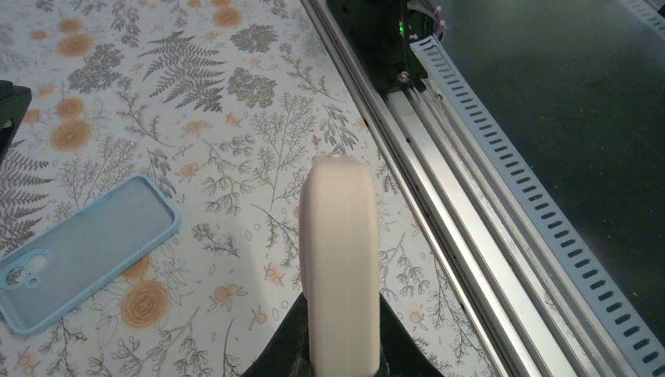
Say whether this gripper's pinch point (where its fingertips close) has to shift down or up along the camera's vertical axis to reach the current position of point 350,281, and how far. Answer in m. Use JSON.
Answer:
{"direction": "up", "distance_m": 0.019}

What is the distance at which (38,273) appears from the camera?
0.978 feet

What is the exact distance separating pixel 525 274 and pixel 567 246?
59mm

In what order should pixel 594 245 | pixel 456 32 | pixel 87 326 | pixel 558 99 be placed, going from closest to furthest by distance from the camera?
pixel 87 326 → pixel 594 245 → pixel 558 99 → pixel 456 32

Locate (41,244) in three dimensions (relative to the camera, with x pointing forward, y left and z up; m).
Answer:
(0.311, 0.270, -0.053)

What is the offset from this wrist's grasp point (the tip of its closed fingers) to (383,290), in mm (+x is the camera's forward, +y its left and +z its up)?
(218, -44, -60)

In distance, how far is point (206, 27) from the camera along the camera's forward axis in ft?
1.522

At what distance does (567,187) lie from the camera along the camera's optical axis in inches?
14.71

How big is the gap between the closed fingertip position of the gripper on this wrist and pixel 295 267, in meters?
0.229

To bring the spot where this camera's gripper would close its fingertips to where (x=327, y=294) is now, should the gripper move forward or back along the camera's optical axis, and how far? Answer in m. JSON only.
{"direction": "back", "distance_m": 0.040}

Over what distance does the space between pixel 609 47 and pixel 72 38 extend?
0.746m

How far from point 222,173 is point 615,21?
62.6 cm

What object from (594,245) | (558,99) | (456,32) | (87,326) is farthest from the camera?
(456,32)

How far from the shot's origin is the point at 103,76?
412 mm

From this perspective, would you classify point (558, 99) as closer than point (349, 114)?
No

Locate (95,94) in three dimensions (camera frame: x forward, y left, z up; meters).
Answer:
(0.398, 0.282, 0.110)

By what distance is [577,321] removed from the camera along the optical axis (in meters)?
0.307

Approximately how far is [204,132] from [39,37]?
27.4cm

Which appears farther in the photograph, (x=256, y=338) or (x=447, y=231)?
(x=447, y=231)

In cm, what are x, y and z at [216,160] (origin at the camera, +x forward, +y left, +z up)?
(36.7, 12.7, 2.9)

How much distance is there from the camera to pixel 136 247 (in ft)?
1.033

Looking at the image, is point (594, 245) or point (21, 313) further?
point (594, 245)

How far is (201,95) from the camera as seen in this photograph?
407mm

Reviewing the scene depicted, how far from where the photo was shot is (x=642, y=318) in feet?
1.022

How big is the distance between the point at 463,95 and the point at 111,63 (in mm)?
445

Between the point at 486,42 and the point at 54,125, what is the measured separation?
55.7 cm

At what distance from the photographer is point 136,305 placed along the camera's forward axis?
0.961 feet
